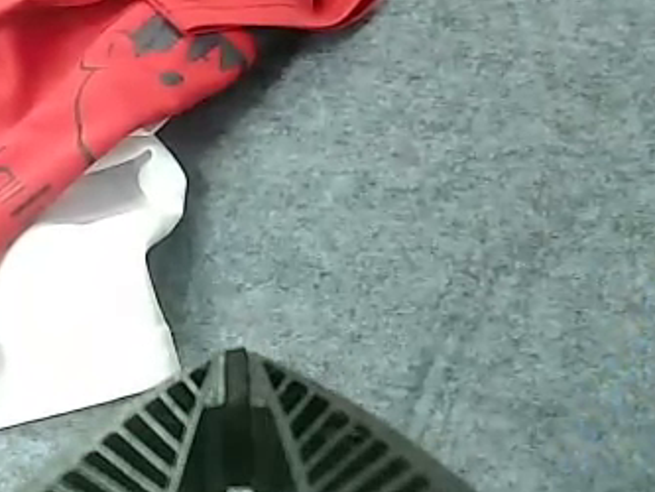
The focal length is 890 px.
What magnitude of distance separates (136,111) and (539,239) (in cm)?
16.2

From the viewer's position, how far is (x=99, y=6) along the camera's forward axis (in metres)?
0.390

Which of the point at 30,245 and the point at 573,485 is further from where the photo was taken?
the point at 30,245

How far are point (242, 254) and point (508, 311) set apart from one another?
4.10 inches

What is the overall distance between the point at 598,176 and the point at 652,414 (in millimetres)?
96

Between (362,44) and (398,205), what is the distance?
92 mm

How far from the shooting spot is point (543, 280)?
32.1 cm

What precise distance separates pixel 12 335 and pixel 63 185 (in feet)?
0.191

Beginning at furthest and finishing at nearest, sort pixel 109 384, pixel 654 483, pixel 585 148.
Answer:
pixel 585 148
pixel 109 384
pixel 654 483

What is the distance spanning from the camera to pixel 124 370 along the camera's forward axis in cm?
31.2

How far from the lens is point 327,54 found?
401 mm

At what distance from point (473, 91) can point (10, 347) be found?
211mm

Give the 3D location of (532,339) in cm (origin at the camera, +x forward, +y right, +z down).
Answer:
(31.0, 7.1, 3.2)

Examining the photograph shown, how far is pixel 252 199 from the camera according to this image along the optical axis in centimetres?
36.1

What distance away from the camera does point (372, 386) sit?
0.310 m

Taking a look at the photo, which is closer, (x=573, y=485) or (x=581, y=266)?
(x=573, y=485)

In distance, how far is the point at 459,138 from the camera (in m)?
0.362

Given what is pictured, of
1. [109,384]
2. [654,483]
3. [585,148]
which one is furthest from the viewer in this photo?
[585,148]

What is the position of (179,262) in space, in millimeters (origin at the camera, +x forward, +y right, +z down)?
(350, -59, 7)

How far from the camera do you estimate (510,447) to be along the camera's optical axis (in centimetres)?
29.1

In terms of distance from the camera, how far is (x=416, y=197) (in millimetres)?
349

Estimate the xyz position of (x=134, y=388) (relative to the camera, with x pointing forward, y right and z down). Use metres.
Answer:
(0.310, -0.068, 0.050)
